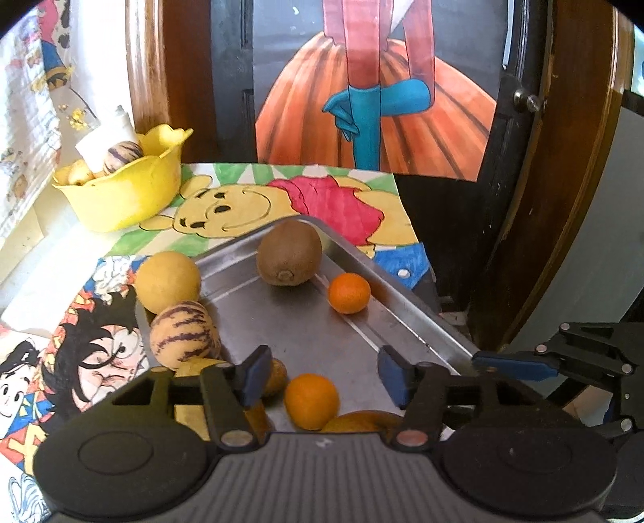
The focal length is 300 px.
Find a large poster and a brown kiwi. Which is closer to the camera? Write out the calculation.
Large poster: pixel (367, 95), depth ≈ 58.5 cm
Brown kiwi: pixel (289, 253), depth ≈ 23.6 cm
Comparison: 23.6 < 58.5
Answer: brown kiwi
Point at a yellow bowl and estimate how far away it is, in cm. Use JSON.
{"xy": [112, 202], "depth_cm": 28.6}
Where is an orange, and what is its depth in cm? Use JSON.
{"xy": [312, 400], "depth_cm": 15.9}
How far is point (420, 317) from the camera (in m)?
0.223
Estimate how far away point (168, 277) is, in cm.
21.4
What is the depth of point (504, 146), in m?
0.654
